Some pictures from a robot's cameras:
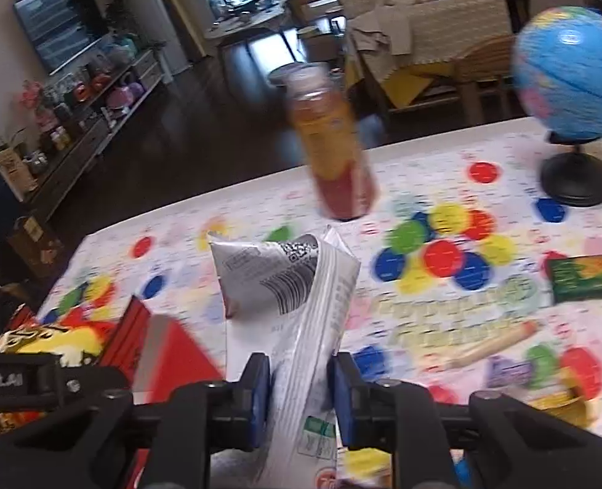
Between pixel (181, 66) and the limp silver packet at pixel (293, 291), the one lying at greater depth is pixel (181, 66).
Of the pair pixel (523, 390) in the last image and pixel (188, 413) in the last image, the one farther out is pixel (523, 390) in the last image.
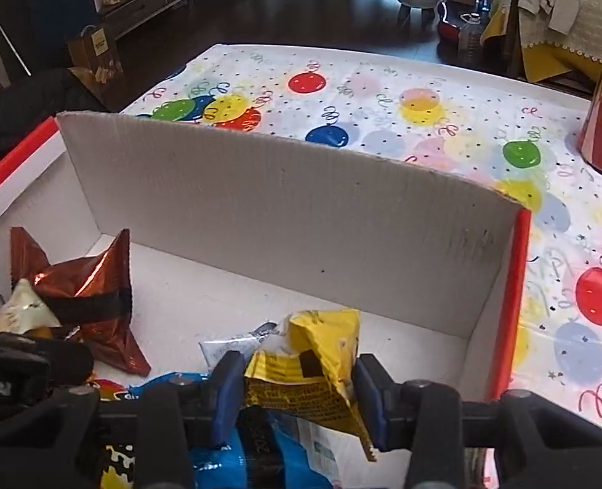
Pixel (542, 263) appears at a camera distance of 0.29 m.
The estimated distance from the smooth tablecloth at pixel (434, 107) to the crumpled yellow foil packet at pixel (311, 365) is 0.37 m.
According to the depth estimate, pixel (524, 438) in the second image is 0.07 m from the camera.
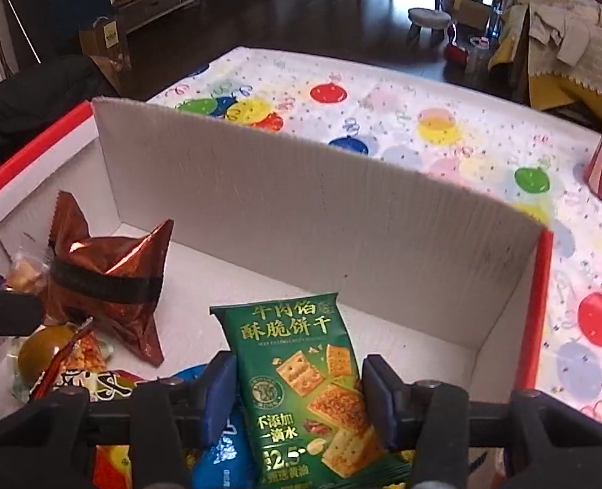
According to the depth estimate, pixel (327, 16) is 2.81 m from the camera.
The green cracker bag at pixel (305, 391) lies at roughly 0.14 m from the camera.
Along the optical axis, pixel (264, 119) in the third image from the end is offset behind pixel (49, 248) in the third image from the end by 0.55 m.
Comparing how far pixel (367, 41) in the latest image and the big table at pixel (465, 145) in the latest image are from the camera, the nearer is the big table at pixel (465, 145) in the latest image.
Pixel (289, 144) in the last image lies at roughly 0.23 m from the camera.
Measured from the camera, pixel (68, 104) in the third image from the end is 3.04 m away.
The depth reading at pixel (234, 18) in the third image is 2.74 m.
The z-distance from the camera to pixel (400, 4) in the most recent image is 3.09 m.
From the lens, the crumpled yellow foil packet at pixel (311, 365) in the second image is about 0.13 m away.
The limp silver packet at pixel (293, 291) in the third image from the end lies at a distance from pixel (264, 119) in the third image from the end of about 2.79 m.
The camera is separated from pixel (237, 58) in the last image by 0.55 m.
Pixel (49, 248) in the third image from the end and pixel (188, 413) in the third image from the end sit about 2.57 m from each other.
